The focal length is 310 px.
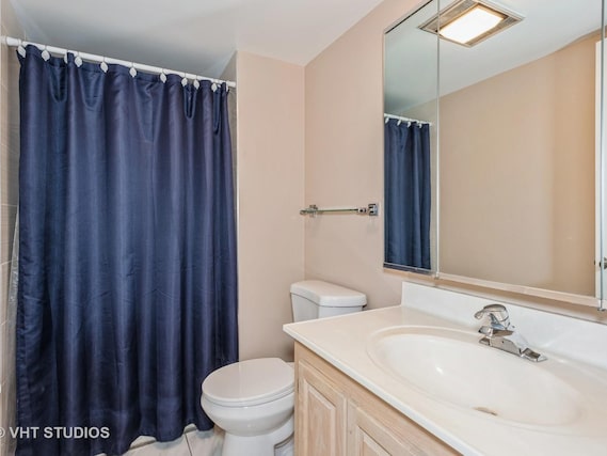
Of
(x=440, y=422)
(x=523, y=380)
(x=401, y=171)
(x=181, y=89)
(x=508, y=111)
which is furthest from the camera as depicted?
(x=181, y=89)

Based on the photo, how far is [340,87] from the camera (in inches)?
66.7

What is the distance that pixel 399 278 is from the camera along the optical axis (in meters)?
1.35

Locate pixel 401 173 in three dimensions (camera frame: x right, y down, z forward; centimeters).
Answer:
(42, -23, 136)

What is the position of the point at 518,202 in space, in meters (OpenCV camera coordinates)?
(0.68, -0.08, 1.01)

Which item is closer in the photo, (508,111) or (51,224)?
(508,111)

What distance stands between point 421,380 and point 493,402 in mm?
173

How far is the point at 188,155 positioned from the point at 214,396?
4.07 feet

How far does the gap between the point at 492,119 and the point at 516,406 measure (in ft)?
2.85

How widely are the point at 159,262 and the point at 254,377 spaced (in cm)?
79

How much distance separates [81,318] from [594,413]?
1879mm

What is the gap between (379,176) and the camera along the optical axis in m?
1.46

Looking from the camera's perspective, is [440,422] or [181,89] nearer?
[440,422]

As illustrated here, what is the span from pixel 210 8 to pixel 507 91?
1.30 meters

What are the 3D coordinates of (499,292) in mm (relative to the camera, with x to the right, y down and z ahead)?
(631, 206, 1020)

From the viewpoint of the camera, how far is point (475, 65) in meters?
1.14

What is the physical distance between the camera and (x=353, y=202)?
5.29 feet

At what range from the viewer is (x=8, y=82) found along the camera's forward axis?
139cm

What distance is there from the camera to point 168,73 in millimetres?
1719

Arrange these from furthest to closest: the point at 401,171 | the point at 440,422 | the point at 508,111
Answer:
1. the point at 401,171
2. the point at 508,111
3. the point at 440,422

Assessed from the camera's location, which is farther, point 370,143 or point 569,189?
point 370,143

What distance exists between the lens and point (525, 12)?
3.24ft

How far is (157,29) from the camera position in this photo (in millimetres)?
1605
